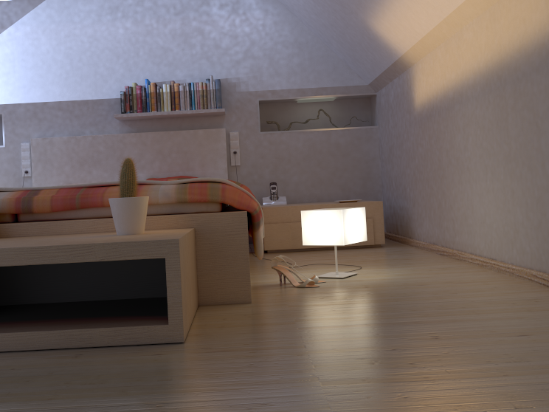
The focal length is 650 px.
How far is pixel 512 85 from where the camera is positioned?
2.89 m

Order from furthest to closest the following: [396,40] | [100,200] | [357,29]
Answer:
[357,29], [396,40], [100,200]

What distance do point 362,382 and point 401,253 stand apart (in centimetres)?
282

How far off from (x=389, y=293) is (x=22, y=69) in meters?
4.13

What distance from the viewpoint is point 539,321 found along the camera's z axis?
202 centimetres

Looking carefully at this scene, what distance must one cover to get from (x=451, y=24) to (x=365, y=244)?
1735 mm

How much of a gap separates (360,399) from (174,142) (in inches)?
170

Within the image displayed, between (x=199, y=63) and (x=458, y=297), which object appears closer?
(x=458, y=297)

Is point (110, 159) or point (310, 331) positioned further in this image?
point (110, 159)

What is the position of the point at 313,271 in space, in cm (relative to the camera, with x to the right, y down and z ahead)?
(21, 35, 351)

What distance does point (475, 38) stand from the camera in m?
3.29

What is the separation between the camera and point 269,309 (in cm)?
242

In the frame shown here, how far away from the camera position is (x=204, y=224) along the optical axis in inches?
101

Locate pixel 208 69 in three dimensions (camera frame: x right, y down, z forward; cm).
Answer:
(-57, -117, 556)

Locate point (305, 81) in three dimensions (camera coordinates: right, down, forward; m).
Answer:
(0.26, -1.07, 5.60)

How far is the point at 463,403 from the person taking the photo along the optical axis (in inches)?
51.4

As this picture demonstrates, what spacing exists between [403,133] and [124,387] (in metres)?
3.68

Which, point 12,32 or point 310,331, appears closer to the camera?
point 310,331

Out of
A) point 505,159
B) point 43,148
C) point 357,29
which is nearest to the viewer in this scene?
point 505,159

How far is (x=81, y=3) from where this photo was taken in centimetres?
549

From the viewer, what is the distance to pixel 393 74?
4.91 meters

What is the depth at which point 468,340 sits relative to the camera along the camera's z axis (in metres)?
1.81

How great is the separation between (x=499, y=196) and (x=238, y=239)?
133 cm
